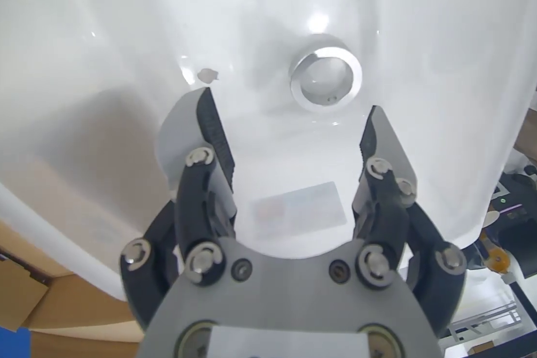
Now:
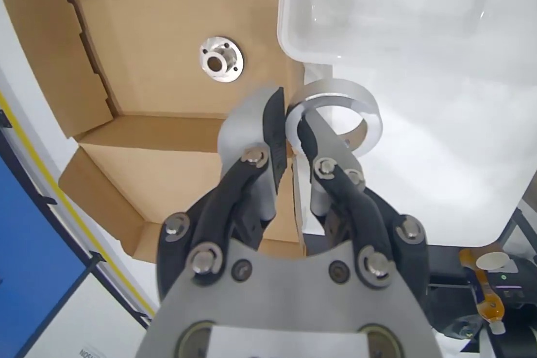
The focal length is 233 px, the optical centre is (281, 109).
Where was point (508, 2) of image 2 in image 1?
[409, 61]
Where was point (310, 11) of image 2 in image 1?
hidden
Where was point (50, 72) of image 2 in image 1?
out of view
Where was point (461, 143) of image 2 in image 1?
hidden
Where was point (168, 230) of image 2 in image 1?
on the gripper
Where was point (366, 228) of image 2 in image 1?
on the gripper
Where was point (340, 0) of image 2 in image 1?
hidden
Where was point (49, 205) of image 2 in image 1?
hidden
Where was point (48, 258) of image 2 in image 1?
hidden
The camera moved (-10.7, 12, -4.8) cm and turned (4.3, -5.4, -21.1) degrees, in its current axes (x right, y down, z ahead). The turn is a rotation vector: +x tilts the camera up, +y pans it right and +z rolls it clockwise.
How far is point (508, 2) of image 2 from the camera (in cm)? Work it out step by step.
Match in image 1: (409, 61)
Lens distortion: too large to triangulate
Estimated depth ≈ 20.8 cm
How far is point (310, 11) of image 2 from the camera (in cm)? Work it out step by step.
Match in image 1: hidden, so can't triangulate
Estimated depth ≈ 24.3 cm
